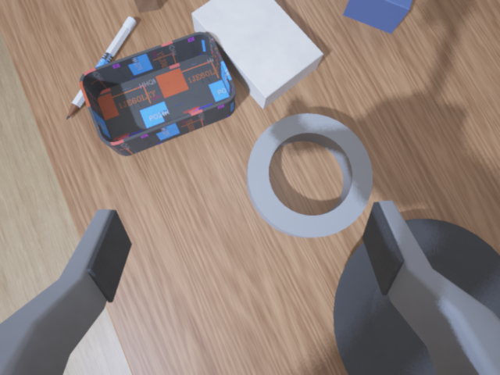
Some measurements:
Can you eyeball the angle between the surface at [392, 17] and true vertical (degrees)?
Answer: 0°
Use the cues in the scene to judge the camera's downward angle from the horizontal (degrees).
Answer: 80°
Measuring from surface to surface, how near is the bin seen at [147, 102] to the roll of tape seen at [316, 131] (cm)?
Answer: 4 centimetres
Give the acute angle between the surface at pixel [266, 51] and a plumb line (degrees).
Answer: 90°
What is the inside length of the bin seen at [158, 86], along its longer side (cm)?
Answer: 12 centimetres
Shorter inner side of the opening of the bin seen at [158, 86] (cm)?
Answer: 7 centimetres
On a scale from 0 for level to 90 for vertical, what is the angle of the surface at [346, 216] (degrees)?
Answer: 0°
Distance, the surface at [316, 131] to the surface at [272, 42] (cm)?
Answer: 10 centimetres
